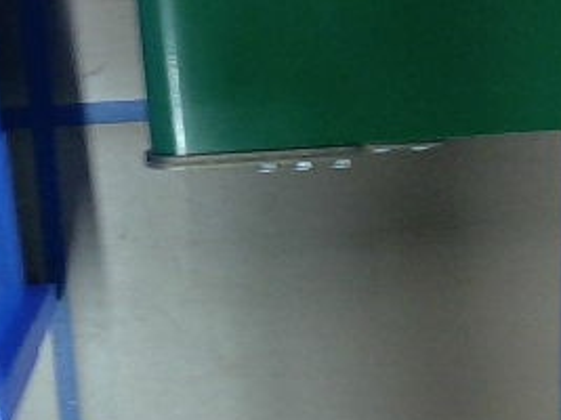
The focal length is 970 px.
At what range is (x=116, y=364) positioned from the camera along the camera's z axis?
0.457 metres

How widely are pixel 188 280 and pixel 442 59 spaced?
15.9cm

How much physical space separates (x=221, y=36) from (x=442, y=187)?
144 mm

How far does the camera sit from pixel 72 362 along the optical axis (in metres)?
0.455

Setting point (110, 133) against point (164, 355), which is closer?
point (110, 133)

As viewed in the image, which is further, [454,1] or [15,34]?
[15,34]

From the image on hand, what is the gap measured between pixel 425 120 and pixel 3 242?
0.175 meters

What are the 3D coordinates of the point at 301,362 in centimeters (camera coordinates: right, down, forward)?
(1.0, 7.2, 46.5)

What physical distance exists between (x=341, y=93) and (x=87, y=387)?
194mm

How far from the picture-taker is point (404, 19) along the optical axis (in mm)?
363

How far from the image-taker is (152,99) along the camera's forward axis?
1.190 feet

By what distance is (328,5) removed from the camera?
0.359 metres

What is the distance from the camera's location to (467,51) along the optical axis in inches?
14.50

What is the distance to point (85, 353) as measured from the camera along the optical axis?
454mm

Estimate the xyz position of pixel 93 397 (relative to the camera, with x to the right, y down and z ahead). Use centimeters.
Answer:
(-8.9, 8.9, 46.0)

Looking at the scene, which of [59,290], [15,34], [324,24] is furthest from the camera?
[59,290]

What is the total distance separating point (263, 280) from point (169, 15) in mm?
148

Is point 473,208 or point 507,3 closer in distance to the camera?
point 507,3

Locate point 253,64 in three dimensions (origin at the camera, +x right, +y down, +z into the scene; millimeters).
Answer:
(-10, -54, 361)

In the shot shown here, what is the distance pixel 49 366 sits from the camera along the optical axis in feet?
1.489

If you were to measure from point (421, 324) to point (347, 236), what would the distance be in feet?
0.183

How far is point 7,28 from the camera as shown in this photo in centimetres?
41.5

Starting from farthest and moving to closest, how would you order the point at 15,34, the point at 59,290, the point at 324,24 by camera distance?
the point at 59,290
the point at 15,34
the point at 324,24
